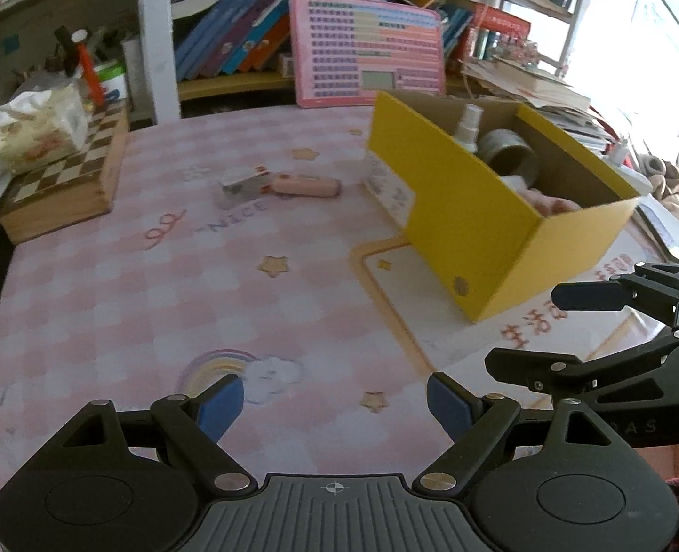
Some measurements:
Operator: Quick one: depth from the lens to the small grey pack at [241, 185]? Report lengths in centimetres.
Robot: I'd estimate 34.4 centimetres.
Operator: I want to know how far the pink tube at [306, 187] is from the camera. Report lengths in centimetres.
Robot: Roughly 37.0 centimetres from the viewpoint.
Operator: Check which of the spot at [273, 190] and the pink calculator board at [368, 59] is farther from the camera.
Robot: The pink calculator board at [368, 59] is the farther one.
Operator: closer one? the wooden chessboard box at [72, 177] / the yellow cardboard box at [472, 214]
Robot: The yellow cardboard box is nearer.
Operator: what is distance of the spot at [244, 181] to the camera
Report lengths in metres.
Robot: I'd estimate 0.342 metres.
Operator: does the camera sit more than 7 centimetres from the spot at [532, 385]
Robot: yes
